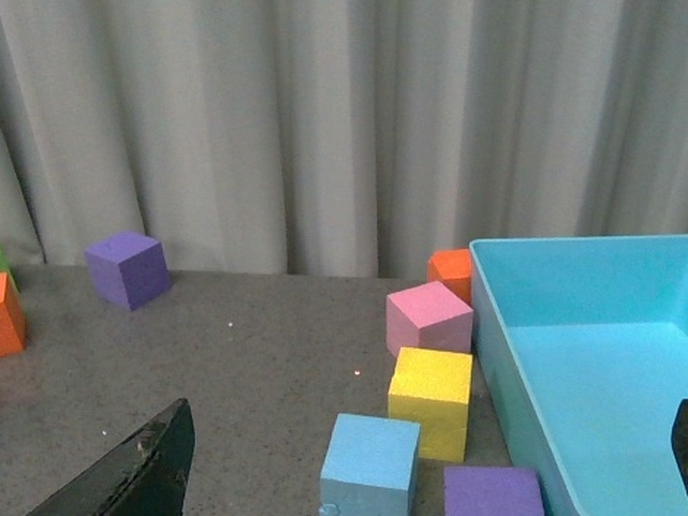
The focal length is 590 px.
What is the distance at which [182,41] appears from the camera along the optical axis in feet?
1.99

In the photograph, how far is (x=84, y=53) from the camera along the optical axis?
0.62m

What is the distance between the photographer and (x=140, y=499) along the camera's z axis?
80 millimetres

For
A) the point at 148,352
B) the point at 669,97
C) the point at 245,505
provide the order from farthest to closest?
the point at 669,97, the point at 148,352, the point at 245,505

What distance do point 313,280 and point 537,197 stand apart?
0.29 metres

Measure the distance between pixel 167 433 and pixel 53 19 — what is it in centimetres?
62.9

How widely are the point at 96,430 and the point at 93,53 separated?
1.259ft

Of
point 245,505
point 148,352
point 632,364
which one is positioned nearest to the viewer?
point 245,505

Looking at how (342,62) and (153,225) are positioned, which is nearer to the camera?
(342,62)

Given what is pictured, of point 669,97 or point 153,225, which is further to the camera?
point 153,225

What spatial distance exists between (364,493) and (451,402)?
0.10m

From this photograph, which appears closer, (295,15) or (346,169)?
(295,15)

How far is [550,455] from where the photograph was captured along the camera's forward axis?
32.9 centimetres

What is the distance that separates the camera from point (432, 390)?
43.4 centimetres

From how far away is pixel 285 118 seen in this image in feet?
2.20

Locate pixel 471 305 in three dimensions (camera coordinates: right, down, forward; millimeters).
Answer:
(129, 48, 583)

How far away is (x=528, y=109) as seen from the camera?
0.66 m

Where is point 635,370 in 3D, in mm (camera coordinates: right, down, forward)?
(277, 106, 534)

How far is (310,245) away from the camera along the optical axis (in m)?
0.74

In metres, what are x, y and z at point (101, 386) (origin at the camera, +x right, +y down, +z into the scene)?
(-0.224, 0.120, 0.547)

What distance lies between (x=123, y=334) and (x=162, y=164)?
0.672 feet

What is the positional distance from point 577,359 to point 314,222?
0.34m

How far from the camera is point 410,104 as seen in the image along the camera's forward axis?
0.66 meters
